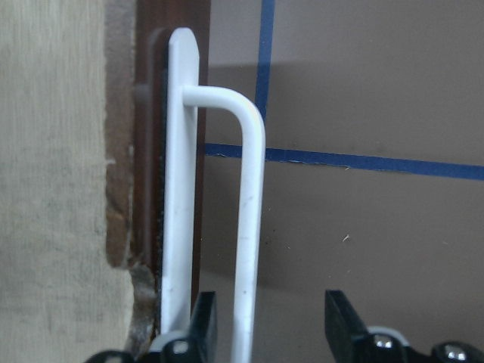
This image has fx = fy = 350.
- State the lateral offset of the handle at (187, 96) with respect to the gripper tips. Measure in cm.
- left: 3.3 centimetres
